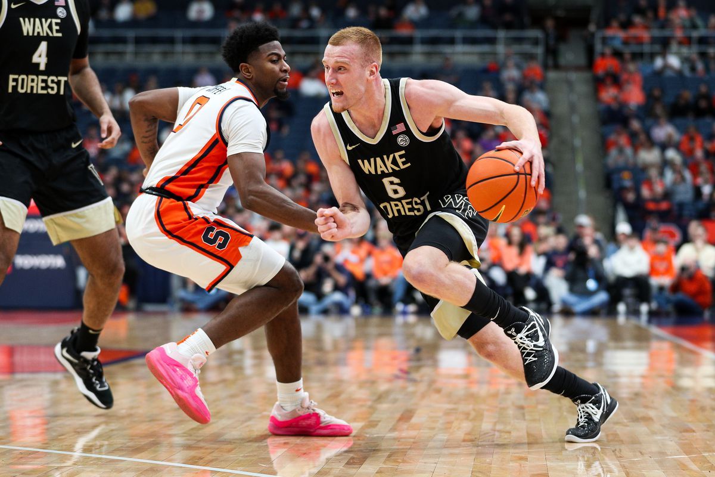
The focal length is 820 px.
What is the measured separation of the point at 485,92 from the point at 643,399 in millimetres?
12646

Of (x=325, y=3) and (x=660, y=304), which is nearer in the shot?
(x=660, y=304)

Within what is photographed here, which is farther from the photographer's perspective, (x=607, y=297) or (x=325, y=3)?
(x=325, y=3)

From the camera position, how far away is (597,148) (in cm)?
1802

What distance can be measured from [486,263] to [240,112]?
28.3 ft

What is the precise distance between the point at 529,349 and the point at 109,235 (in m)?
2.28

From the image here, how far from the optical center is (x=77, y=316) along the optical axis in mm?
11086

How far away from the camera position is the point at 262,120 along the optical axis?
3.71m

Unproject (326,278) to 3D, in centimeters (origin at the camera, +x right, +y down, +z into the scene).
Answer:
(-46, 60, 1230)

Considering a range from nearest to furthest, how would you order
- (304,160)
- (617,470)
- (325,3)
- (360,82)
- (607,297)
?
(617,470) → (360,82) → (607,297) → (304,160) → (325,3)

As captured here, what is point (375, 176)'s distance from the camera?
4098 millimetres

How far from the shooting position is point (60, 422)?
427 centimetres

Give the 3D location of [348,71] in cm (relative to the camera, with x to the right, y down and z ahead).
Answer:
(-4, -79, 388)

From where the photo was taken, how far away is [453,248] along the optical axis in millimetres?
3814

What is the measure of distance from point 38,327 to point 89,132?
7891 millimetres

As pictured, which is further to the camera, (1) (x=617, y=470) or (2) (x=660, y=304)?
(2) (x=660, y=304)

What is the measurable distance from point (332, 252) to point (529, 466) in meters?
9.60

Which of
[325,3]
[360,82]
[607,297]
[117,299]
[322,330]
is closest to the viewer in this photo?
[360,82]

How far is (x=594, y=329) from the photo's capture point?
961cm

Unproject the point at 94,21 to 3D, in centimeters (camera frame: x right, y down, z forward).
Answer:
(-677, -558, 2119)

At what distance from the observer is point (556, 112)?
749 inches

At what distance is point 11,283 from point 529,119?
10.1m

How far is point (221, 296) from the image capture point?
12469 millimetres
